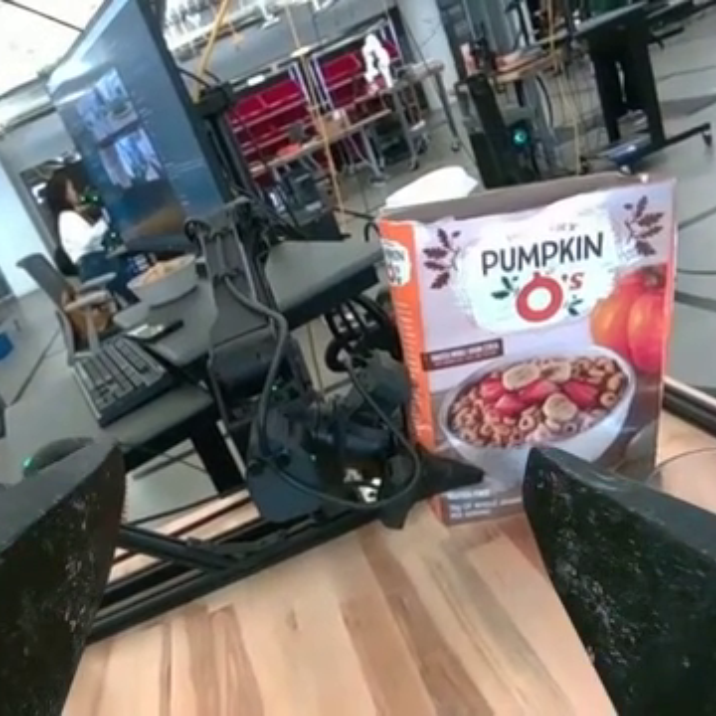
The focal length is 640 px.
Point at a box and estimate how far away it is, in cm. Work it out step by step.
Position in the image: (532, 265)
Endpoints: (409, 366), (666, 326)
Size in pixels = sqrt((666 - 409)**2 + (366 - 326)**2) = 260 px
Real size ~ 21.7 cm
Distance from the camera = focal length * real size / size in pixels = 640 * 21.7 / 260 = 53.4 cm
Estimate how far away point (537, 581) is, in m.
0.573
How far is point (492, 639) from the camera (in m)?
0.538
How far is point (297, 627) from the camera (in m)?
0.640
